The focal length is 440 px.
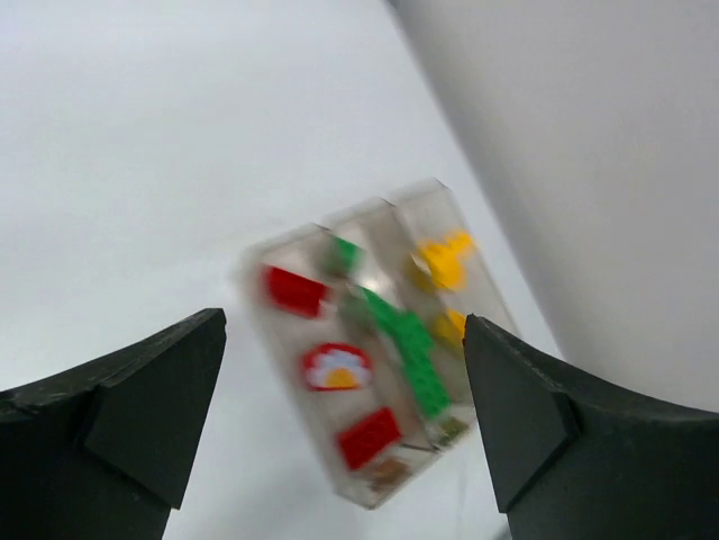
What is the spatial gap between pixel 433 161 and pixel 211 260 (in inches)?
12.03

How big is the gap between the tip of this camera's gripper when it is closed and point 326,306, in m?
0.290

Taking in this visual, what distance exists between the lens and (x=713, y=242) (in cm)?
44.1

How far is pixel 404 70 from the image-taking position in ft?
1.890

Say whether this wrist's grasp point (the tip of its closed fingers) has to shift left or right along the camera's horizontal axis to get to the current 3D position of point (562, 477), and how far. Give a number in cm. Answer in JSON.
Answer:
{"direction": "right", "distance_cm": 4.2}

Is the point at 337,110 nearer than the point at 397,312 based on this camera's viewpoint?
No

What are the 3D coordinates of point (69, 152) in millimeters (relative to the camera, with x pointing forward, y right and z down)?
(365, -243, -102)

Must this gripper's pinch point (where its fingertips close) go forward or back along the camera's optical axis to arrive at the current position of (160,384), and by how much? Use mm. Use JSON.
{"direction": "back", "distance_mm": 46}

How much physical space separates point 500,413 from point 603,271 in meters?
0.515

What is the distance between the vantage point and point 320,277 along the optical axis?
0.443m

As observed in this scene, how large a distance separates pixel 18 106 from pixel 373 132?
341 millimetres

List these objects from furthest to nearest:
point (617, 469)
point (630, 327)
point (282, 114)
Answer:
point (630, 327) > point (282, 114) > point (617, 469)

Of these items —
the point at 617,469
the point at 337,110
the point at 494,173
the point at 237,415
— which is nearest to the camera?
the point at 617,469

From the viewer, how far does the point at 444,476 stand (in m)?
0.454

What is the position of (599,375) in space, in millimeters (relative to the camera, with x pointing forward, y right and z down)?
(605, 331, 139)

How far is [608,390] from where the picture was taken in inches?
3.26

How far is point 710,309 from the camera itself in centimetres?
46.6

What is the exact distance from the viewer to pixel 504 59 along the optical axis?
21.45 inches

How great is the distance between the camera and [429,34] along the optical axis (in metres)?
0.618

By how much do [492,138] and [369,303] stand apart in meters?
0.318

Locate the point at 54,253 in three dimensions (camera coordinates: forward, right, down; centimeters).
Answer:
(34.2, -23.9, -1.6)

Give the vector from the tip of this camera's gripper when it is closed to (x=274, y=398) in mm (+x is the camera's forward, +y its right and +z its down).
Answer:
(244, -70, 94)

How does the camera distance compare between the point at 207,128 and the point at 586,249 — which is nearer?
the point at 207,128

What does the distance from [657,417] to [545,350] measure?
1.793 feet

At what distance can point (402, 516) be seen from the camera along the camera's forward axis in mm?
422

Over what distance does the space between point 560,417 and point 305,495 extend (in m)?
0.359

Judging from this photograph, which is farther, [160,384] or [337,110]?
[337,110]
